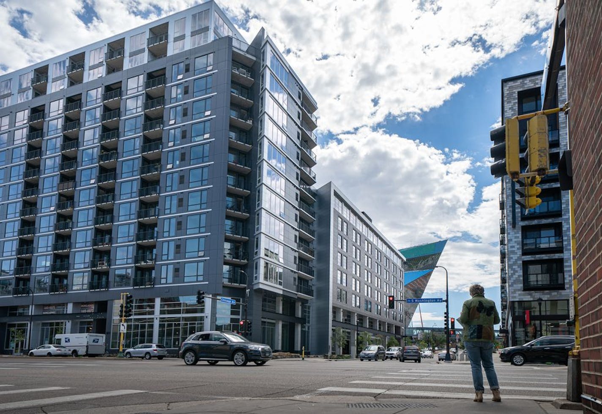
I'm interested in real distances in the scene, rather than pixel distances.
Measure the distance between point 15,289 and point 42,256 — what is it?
5228mm

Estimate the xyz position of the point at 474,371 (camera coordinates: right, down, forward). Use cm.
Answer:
(254, 240, 816)

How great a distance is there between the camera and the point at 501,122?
2509 inches

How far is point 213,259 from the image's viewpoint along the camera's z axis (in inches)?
2084

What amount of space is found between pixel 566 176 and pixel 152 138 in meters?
58.6

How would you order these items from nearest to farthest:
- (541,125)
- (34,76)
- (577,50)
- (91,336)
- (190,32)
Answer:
(577,50)
(541,125)
(91,336)
(190,32)
(34,76)

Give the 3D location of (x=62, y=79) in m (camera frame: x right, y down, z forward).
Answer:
(-29.14, -15.54, 68.06)

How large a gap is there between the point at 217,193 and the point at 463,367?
3541 cm

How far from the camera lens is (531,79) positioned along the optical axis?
2219 inches

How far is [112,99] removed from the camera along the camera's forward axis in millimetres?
62375

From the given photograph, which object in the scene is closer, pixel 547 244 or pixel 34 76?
pixel 547 244

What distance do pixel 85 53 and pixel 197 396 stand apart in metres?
65.7

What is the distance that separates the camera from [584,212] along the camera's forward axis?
4.32 m

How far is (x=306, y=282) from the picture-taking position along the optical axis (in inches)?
2763

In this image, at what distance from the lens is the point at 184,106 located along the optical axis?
58438 mm

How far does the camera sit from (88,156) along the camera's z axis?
63.2 m

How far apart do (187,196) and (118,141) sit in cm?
1203

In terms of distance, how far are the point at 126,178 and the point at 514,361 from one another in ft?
149

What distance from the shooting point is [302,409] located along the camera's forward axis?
7.31 meters

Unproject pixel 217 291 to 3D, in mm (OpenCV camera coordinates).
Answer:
(-7792, 7970, 52281)

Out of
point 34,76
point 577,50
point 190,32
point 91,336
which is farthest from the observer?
point 34,76

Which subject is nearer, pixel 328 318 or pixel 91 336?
pixel 91 336

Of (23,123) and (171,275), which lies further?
(23,123)
